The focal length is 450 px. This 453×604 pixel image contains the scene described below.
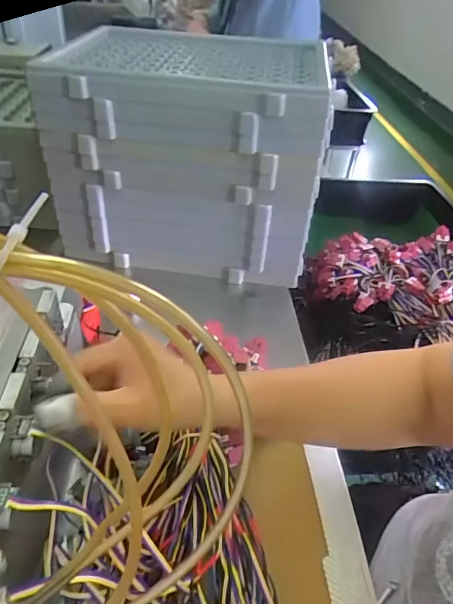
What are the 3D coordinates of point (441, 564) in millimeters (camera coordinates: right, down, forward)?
(105, 128, 219)

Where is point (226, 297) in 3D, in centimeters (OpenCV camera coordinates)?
(0.1, -0.7, 76.4)

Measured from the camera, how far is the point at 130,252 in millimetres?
757

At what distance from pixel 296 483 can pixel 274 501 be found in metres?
0.028

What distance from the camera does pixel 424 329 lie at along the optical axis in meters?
0.722

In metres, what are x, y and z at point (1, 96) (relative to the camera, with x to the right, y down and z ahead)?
(-0.428, -0.389, 0.856)

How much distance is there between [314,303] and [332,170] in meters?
1.588

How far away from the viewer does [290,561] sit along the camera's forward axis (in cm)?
42.9

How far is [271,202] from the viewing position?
662mm

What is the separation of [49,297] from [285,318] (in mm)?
502

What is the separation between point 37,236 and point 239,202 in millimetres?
425

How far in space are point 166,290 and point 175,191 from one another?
7.43 inches

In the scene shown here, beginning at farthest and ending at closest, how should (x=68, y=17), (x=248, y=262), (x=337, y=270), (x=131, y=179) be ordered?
(x=68, y=17) > (x=337, y=270) > (x=248, y=262) > (x=131, y=179)

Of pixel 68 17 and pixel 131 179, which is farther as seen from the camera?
pixel 68 17

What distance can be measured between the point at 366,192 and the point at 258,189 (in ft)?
3.138

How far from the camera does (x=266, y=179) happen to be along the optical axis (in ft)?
2.086

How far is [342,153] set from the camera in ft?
7.248

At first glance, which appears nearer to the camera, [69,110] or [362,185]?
[69,110]

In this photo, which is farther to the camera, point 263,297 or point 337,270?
point 337,270

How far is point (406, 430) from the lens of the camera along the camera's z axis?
0.359 m

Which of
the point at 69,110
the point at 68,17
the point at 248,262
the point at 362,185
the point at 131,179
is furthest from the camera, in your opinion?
the point at 362,185

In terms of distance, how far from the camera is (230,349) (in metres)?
0.464

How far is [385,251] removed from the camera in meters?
0.862
